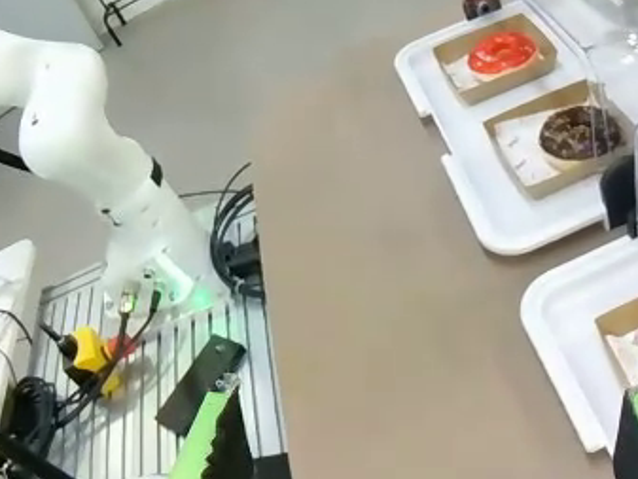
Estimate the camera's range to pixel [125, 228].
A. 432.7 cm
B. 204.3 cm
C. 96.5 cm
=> C. 96.5 cm
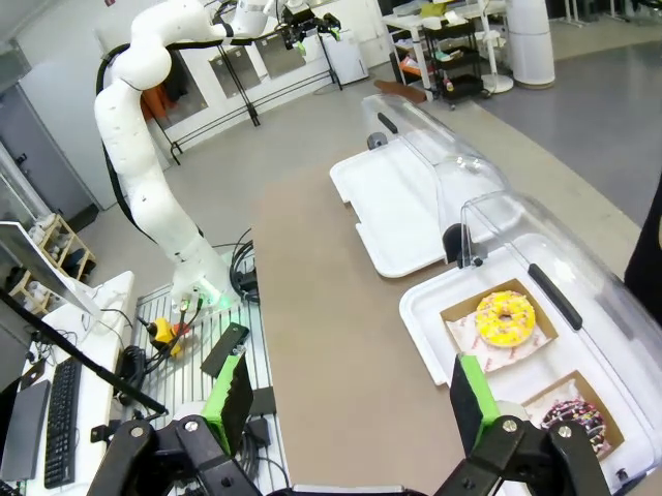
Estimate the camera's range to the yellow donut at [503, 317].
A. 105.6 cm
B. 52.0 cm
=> B. 52.0 cm
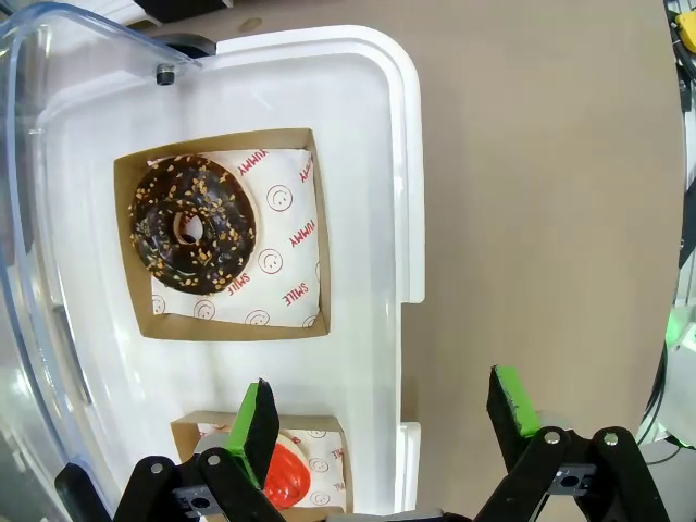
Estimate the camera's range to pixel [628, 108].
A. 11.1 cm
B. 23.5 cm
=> B. 23.5 cm
